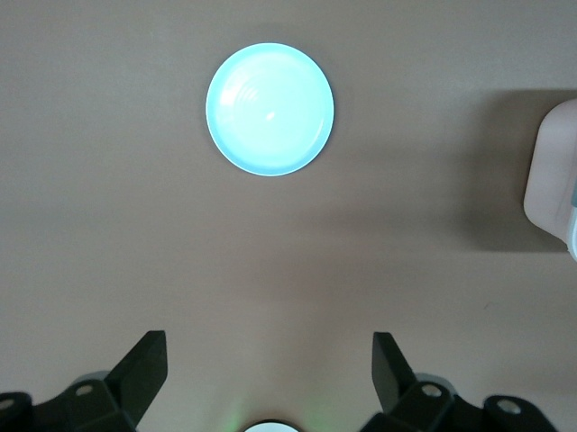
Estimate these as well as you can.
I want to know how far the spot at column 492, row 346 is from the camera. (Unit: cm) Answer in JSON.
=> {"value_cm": 63.8}
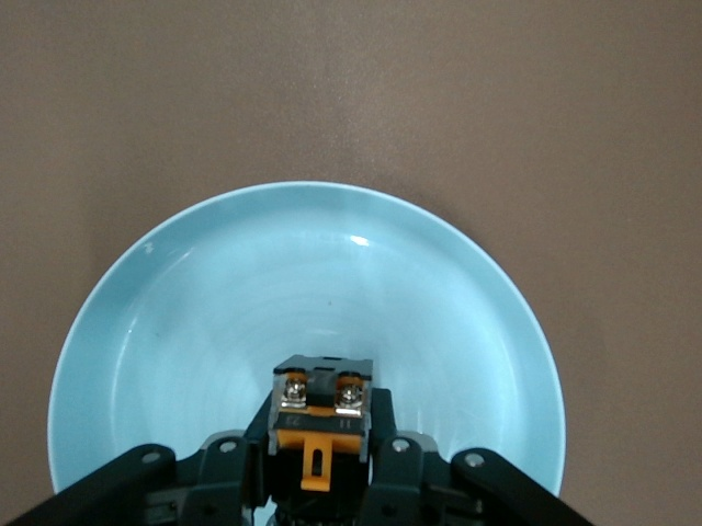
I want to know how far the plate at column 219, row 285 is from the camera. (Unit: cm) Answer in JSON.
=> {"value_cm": 16.3}
